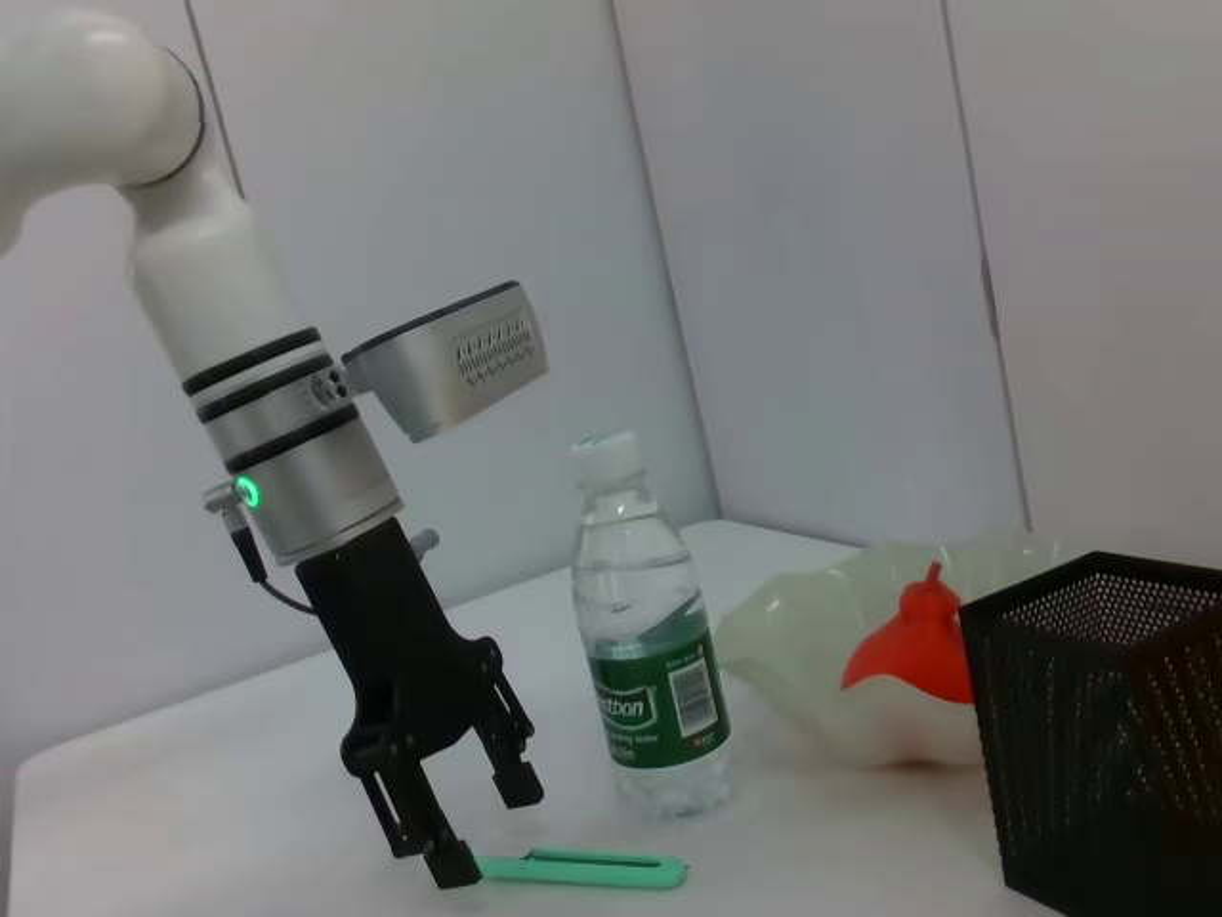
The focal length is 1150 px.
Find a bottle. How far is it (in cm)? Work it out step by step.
Pixel: (650, 652)
Edges: (599, 439), (689, 814)
Size in the image = √((689 - 599)² + (814 - 439)²) = 386 px
Actual size ≈ 17.7 cm
Distance from the camera = focal length × actual size / size in the image = 1150 × 17.7 / 386 = 52.7 cm
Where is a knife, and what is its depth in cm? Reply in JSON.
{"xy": [583, 870], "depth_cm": 49.8}
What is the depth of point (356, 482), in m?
0.47
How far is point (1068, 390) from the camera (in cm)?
66.4
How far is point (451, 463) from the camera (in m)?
0.98
